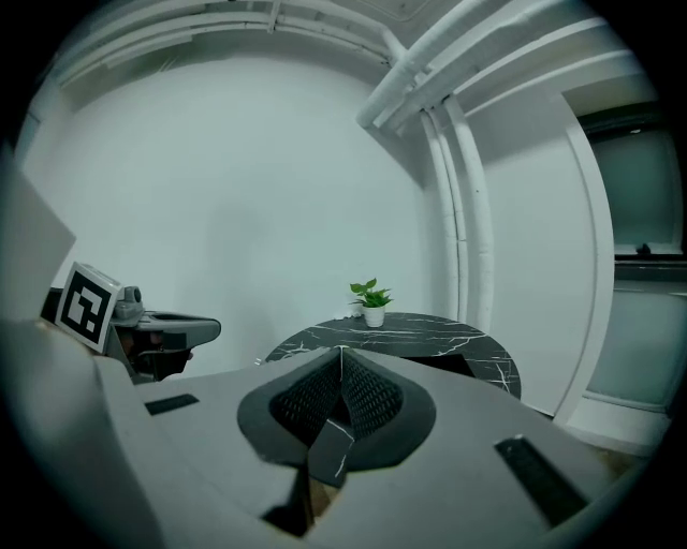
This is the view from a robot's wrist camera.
The distance from the camera to the spot at pixel 274,166 is 68.4 centimetres.
The photo places the spot at pixel 472,302 at a depth of 71.2 centimetres.
The actual distance between the spot at pixel 221,252 and the spot at pixel 472,302 is close to 124.0 centimetres.
Of the spot at pixel 332,145 and the spot at pixel 224,285, the one farther from the camera is the spot at pixel 332,145.
